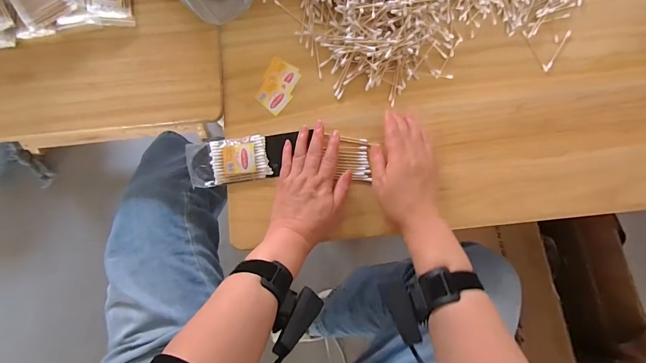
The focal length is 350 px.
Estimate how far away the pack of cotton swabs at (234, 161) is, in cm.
49.0
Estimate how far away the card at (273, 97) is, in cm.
51.8
